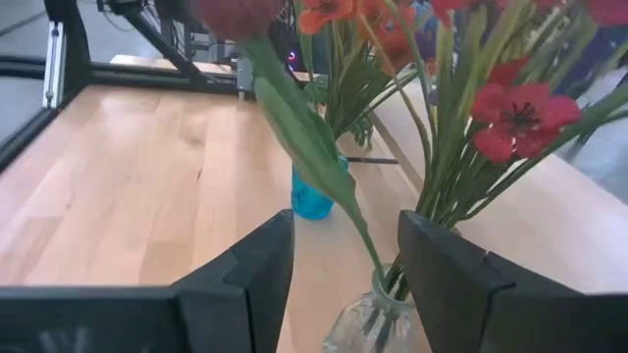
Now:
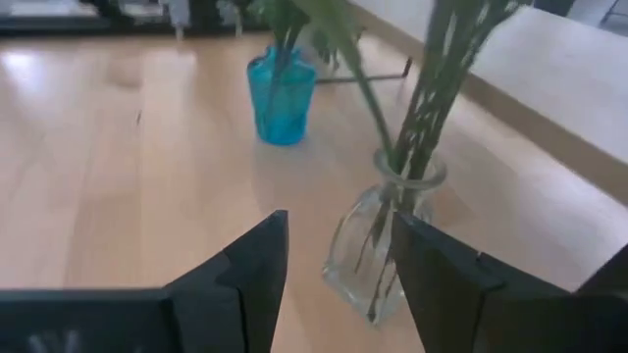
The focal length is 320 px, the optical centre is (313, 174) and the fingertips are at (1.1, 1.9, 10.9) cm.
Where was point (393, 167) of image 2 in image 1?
[384, 287]
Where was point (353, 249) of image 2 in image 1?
[350, 334]
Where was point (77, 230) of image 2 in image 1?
[141, 273]
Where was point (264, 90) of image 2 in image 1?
[303, 174]
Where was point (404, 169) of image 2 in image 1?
[392, 288]
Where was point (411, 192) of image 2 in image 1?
[396, 310]
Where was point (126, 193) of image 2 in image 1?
[181, 244]
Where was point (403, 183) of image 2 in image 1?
[390, 303]
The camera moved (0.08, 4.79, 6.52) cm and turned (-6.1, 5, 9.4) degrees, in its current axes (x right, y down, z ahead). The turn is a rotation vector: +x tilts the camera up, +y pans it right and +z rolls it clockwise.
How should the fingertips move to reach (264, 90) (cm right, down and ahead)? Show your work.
Match in image 1: (303, 174)
Lens distortion: small
Corrected for the turn = (303, 174) rotated by (6.1, -5, -9.4) degrees = (272, 144)
Parallax in y = 144 - 90 = 54 px
Pixels from centre = 144 - 174 = -30 px
Depth = (focal length × move down - pixels from centre × move ahead) / parallax = (320 × 4.79 - (-30) × 6.52) / 54 = (1532.8 - (-195.6)) / 54 = 1728.4 / 54 = 32.0 cm
Right of the camera = (x - centre x) × depth / focal length = (264 - 313) × 32.0 / 320 = -4.9 cm
Down from the camera = (y - centre y) × depth / focal length = (90 - 174) × 32.0 / 320 = -8.4 cm
Offset = (right, down, depth) - fingertips = (-4.9, -8.4, 32.0) - (1.1, 1.9, 10.9) = (-6.0, -10.3, 21.1) cm
Between the fingers? no
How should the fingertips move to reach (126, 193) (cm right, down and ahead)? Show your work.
Match in image 1: (181, 244)
Lens distortion: small
Corrected for the turn = (181, 244) rotated by (6.1, -5, -9.4) degrees = (161, 234)
Parallax in y = 234 - 193 = 41 px
Pixels from centre = 234 - 174 = 60 px
Depth = (focal length × move down - pixels from centre × move ahead) / parallax = (320 × 4.79 - 60 × 6.52) / 41 = (1532.8 - 391.2) / 41 = 1141.6 / 41 = 27.8 cm
Right of the camera ≈ -16.4 cm
Down from the camera ≈ 1.7 cm
Offset = (right, down, depth) - fingertips = (-16.4, 1.7, 27.8) - (1.1, 1.9, 10.9) = (-17.5, -0.2, 16.9) cm
Between the fingers? no
